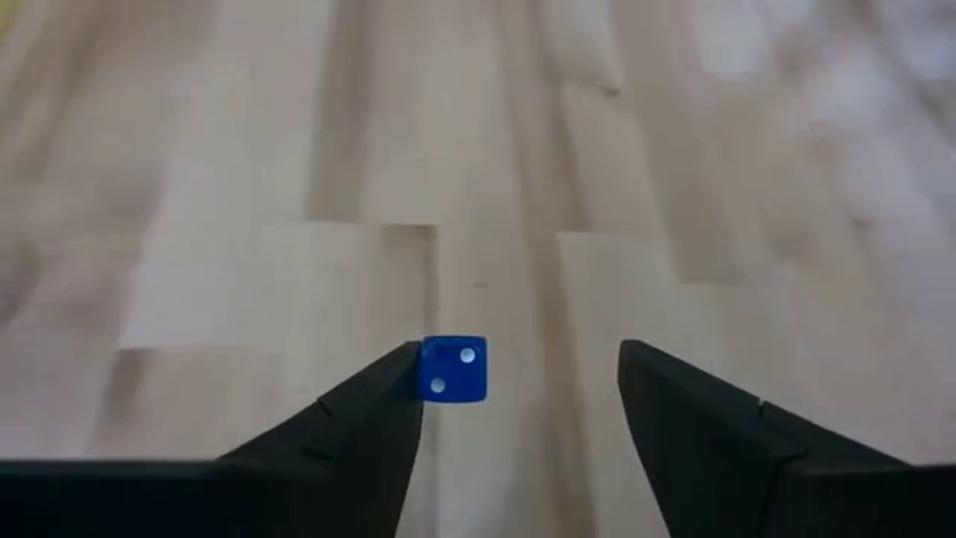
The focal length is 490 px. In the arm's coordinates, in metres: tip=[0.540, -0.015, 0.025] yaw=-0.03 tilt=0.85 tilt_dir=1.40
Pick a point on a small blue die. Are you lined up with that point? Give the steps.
Small blue die: pixel (453, 371)
Going straight down, the gripper lands at: (496, 398)
Offset right in the picture ≈ -0.017 m
Offset up in the picture ≈ -0.007 m (as if seen from straight overhead; perspective puts the point's pixel above the landing spot)
Picture right, in the arm's axes = (cos(yaw), sin(yaw)) = (cos(-0.03), sin(-0.03)) = (1.000, -0.030)
Picture up, in the arm's axes = (-sin(yaw), cos(yaw)) = (0.030, 1.000)
Move = offset right · picture right + offset up · picture up = -0.017 · (1.000, -0.030) + (-0.007) · (0.030, 1.000) = (-0.017, -0.006) m
Target = tip + move = (0.540, -0.015) + (-0.017, -0.006) = (0.523, -0.021) m
Length of the move = √((-0.017)² + (-0.006)²) = 0.018 m
Lined up (within 0.02 m)? 0.018 < 0.02, so yes
